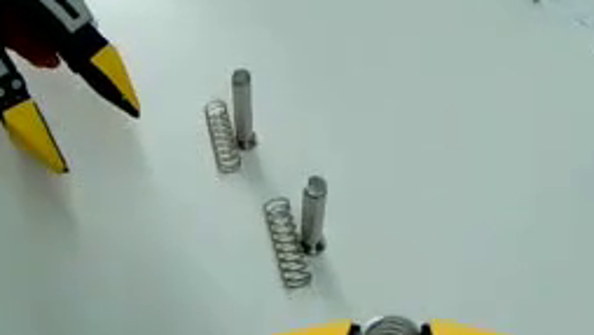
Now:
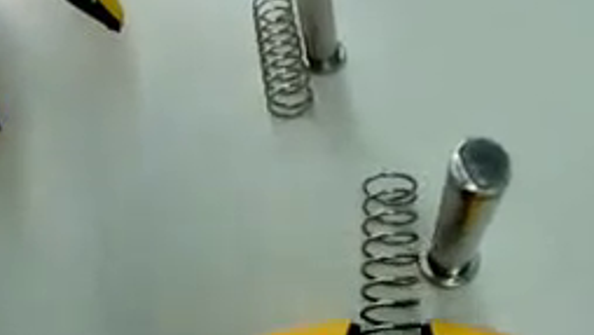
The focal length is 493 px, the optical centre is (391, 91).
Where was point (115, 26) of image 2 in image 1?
[135, 115]
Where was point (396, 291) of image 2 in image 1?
[285, 258]
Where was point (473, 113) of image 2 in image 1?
[326, 173]
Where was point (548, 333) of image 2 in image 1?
[363, 280]
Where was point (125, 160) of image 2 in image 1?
[135, 194]
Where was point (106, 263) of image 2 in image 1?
[129, 249]
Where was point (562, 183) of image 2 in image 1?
[372, 209]
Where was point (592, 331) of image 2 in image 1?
[387, 280]
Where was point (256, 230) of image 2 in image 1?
[213, 230]
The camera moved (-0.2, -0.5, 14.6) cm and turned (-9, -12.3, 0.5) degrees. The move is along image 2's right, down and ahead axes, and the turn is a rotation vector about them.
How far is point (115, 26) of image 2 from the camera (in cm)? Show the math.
Same point in image 1: (135, 115)
Lens distortion: too large to triangulate
Estimated depth ≈ 15.6 cm
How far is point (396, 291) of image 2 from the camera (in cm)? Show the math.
Same point in image 1: (285, 258)
Lens distortion: too large to triangulate
Estimated depth ≈ 12.7 cm
